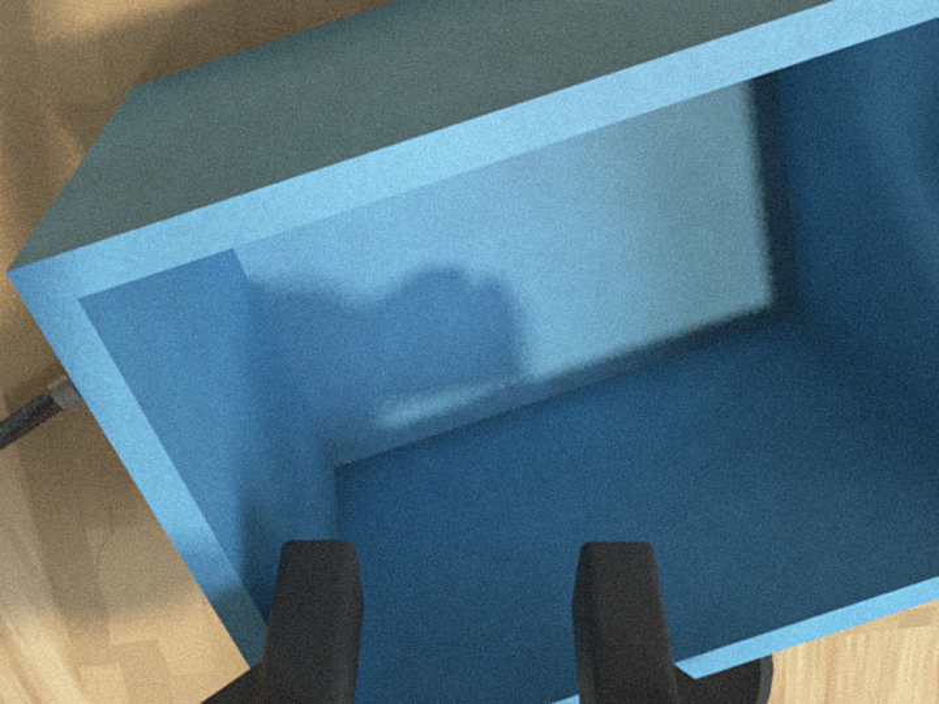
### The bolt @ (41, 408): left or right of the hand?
left

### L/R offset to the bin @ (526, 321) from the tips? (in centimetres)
right 1 centimetre

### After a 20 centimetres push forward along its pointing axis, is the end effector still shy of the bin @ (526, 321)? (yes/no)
no

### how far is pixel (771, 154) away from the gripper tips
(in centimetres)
11 centimetres

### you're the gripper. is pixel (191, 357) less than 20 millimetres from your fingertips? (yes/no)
no

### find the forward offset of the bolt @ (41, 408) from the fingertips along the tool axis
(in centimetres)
5 centimetres

